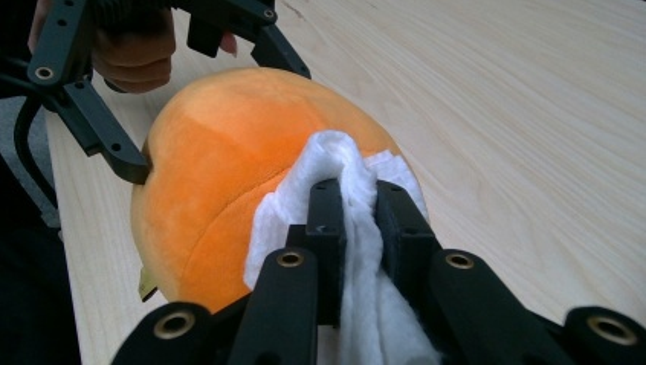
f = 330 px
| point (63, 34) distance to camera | 123 millimeters |
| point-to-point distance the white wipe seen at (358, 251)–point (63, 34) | 135 millimeters |
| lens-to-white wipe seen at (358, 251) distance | 83 millimeters |
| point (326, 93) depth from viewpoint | 140 millimeters |
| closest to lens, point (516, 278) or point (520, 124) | Point (516, 278) |
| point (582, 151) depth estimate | 241 millimeters |
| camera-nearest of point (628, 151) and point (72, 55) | Point (72, 55) |
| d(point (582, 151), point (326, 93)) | 214 millimeters |
